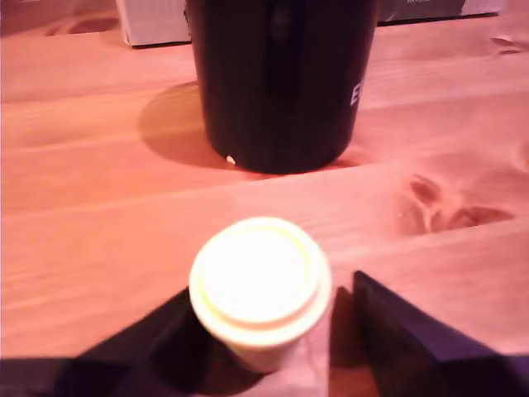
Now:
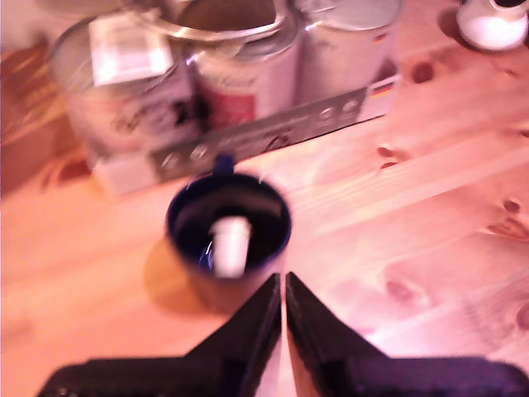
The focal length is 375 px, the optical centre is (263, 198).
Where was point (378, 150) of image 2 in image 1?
[492, 39]
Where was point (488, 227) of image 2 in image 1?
out of view
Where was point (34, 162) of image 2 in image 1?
[47, 18]
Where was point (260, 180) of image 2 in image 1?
out of view
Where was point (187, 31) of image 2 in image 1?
out of view
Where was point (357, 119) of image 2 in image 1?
[461, 7]
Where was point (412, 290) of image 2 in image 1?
out of view
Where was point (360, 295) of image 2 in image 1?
[484, 171]
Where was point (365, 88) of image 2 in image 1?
out of view
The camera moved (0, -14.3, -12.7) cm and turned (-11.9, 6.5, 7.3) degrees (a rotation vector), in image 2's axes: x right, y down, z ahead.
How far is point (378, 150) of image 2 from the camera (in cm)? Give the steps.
In image 1: (492, 39)
Lens distortion: small
Corrected for the turn = (492, 39) rotated by (11.9, -6.5, -7.3) degrees = (433, -78)
Shift in y = -78 − 150 = -228 px
Pixels from centre = -78 − 198 = -276 px
Depth = (focal length × move down − pixels from centre × move ahead) ÷ shift = (375 × (-14.3) − (-276) × (-12.7)) ÷ (-228) = (-5362.5 − 3505.2) ÷ (-228) = -8867.7 ÷ (-228) = 38.9 cm
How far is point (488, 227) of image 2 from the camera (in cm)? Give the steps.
In image 1: out of view, so can't triangulate
Depth ≈ 34.7 cm
